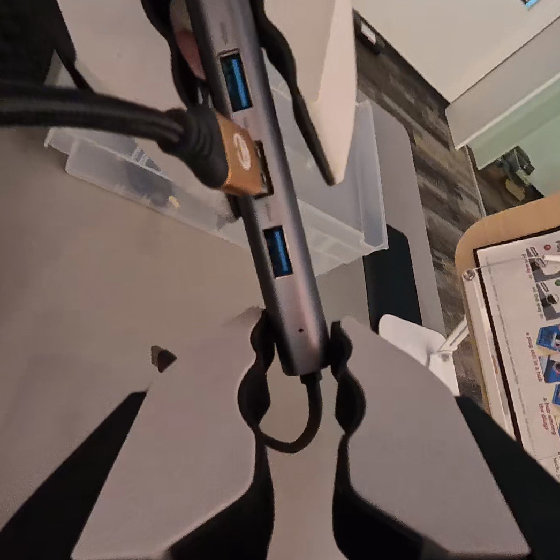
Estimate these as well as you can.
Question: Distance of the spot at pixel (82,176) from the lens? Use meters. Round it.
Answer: The depth is 0.38 meters.

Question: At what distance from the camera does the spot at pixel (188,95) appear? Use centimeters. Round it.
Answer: Estimated at 12 centimeters.

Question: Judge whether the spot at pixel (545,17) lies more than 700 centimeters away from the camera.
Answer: No.

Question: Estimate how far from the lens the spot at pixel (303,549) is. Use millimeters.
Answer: Roughly 344 millimeters from the viewpoint.

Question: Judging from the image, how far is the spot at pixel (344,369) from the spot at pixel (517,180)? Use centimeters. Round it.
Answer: About 438 centimeters, straight-line.

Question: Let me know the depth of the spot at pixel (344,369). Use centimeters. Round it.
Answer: 10 centimeters.

